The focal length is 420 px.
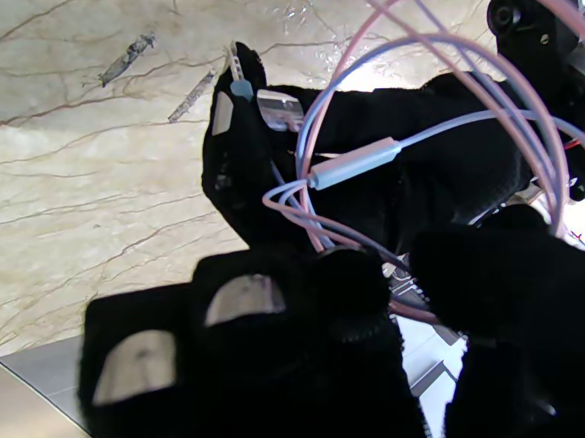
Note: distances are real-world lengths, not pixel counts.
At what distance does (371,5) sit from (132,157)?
215mm

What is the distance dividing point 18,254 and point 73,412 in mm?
224

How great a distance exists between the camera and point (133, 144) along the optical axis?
0.319 m

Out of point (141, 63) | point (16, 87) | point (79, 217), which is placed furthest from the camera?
point (79, 217)

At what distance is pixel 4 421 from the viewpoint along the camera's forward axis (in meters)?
0.443

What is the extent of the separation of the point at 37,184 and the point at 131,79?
0.318 ft

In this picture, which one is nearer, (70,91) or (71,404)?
(70,91)

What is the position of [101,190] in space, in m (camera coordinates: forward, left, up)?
(0.339, 0.138, 0.021)

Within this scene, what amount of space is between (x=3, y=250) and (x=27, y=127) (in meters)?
0.115

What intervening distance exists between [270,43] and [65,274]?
0.264m

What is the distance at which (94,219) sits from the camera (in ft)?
1.184

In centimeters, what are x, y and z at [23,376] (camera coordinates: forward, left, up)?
(47.5, 27.2, -16.4)

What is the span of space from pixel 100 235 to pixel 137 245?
0.142ft

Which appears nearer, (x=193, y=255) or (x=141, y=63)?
(x=141, y=63)

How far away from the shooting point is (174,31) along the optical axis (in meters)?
0.267

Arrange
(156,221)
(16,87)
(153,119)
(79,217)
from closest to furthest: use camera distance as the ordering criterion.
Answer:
1. (16,87)
2. (153,119)
3. (79,217)
4. (156,221)

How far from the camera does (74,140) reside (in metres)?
0.292

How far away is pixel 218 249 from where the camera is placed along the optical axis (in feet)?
1.657

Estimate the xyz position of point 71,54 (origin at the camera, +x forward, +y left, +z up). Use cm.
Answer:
(24.8, 11.5, 8.8)

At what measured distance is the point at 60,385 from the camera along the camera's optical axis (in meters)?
0.489

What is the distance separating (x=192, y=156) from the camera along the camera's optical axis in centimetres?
36.1

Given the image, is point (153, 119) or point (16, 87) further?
point (153, 119)

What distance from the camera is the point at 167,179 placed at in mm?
366
